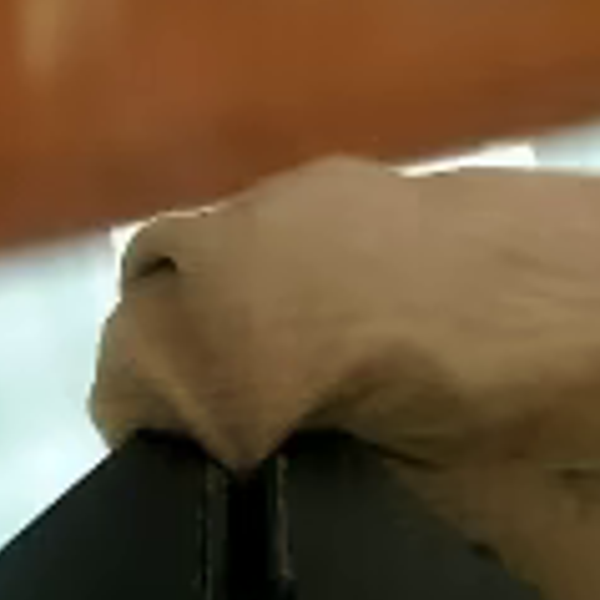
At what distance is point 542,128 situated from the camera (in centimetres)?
91.6

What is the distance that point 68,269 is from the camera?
743mm

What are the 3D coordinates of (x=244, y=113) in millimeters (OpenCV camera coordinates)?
(-38, -129, 829)

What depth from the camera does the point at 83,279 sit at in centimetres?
74.1

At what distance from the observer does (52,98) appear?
77.6 centimetres

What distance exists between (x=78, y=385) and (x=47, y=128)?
7.08 inches

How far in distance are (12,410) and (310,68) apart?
1.068 ft

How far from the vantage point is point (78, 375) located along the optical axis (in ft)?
2.315

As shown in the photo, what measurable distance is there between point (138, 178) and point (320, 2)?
0.600 feet

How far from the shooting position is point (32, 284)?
0.730 m

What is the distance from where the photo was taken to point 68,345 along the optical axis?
2.342 ft

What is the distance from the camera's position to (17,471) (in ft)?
2.182

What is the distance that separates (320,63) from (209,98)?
0.087 m

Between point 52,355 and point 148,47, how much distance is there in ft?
0.739

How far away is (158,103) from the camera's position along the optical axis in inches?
31.64

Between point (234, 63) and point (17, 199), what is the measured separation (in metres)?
0.177

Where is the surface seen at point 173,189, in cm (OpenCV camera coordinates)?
(-8.4, -7.4, 80.0)

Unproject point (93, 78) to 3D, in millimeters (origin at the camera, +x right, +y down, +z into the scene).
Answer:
(-135, -145, 784)
